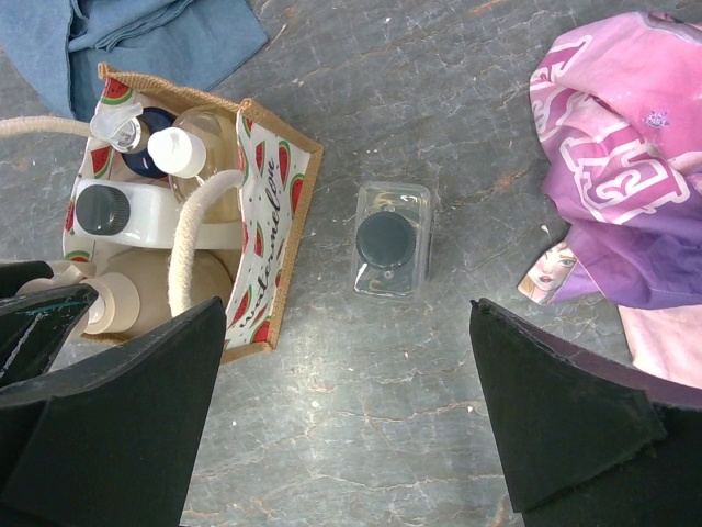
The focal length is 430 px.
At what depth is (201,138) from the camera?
0.297 metres

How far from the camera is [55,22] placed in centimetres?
44.0

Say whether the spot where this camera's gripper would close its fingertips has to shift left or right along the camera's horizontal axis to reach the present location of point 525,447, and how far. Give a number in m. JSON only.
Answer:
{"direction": "right", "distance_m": 0.044}

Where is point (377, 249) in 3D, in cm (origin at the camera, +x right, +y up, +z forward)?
(1.6, 0.9, 25.1)

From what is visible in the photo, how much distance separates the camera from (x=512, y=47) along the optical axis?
0.400 metres

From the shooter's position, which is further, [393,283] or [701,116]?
[701,116]

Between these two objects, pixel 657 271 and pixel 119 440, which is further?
pixel 657 271

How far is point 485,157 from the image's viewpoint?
0.408 m

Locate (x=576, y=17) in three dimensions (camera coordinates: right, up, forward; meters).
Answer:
(0.206, 0.226, 0.387)

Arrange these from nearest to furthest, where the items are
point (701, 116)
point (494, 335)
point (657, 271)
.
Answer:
point (494, 335)
point (701, 116)
point (657, 271)

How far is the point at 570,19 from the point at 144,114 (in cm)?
38.1

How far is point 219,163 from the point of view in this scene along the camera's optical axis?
30.4 cm

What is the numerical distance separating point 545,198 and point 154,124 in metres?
0.341

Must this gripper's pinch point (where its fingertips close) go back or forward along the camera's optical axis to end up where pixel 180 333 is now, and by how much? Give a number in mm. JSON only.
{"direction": "back", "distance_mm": 37}

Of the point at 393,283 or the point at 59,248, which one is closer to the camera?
the point at 393,283

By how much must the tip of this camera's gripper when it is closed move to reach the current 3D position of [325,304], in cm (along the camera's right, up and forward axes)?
(-2.5, -2.5, 29.8)

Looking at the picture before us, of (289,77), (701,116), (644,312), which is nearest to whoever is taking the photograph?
(701,116)

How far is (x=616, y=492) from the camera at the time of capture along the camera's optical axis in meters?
0.070

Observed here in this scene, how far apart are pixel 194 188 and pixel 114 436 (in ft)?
0.818

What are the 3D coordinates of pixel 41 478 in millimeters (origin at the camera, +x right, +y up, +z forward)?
(-47, -32, 64)

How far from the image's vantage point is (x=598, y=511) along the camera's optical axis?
77mm

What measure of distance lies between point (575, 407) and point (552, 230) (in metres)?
0.352

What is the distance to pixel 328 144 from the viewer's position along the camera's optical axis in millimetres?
443

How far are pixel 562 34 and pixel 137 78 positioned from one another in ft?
1.211

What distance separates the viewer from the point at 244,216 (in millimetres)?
302

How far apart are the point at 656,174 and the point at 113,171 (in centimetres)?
43.7

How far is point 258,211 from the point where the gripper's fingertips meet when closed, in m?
0.199
